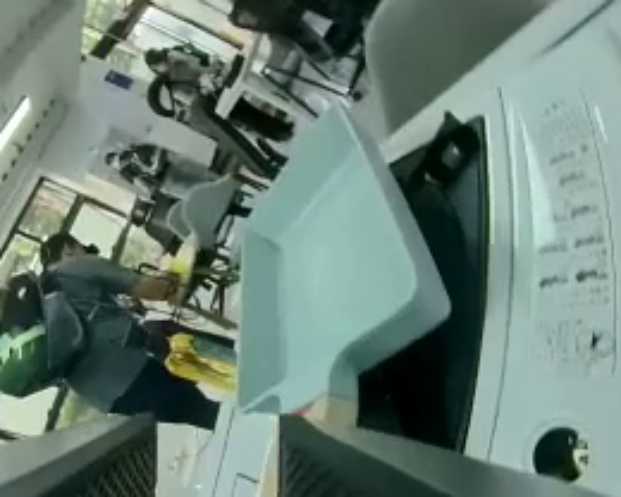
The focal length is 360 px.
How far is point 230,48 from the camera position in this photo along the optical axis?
6.604m

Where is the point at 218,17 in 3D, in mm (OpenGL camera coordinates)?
(-1709, 4860, -6610)

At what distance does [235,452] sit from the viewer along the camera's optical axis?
1.599ft

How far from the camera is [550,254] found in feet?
0.587

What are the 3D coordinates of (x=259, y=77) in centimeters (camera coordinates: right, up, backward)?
(-33.4, 125.1, -247.7)

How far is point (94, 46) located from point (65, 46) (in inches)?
81.12

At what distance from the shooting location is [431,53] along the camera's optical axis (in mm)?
622

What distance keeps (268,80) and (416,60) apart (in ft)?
6.989

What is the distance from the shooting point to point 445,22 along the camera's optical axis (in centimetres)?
57.6

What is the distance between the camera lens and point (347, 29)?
6.126 feet

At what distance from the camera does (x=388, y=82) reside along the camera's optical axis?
27.59 inches

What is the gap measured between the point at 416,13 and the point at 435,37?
5.5 cm

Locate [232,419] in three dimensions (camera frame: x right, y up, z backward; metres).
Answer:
(-0.113, -0.273, -0.533)

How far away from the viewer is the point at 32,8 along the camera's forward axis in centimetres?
241.6

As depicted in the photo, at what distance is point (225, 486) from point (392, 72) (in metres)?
0.777

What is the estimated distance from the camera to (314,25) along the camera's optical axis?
1.857 m

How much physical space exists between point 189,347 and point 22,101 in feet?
12.350
